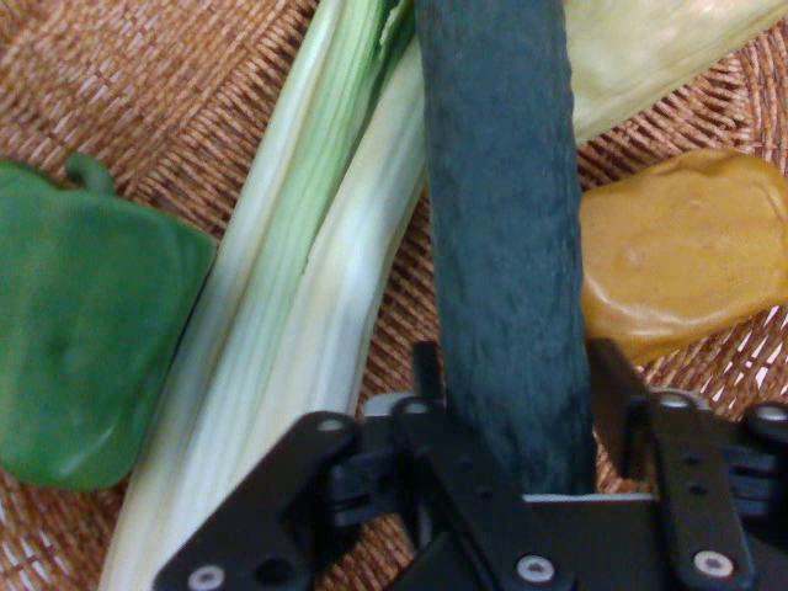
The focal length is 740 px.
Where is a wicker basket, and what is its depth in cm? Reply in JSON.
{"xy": [163, 86], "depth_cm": 24.6}
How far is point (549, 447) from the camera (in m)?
0.159
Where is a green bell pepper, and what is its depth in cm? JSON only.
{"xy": [102, 271], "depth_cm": 18.4}
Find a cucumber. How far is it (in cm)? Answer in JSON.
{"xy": [501, 154], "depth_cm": 17.2}
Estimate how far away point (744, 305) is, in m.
0.209
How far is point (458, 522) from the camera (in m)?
0.106
